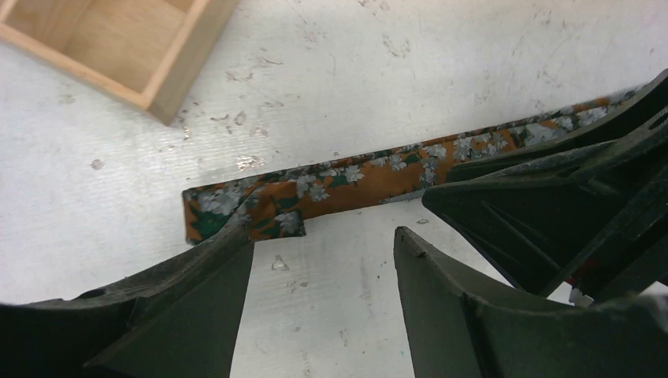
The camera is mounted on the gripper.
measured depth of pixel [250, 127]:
0.252 m.
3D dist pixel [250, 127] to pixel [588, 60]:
0.328 m.
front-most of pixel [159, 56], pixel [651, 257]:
Pixel [651, 257].
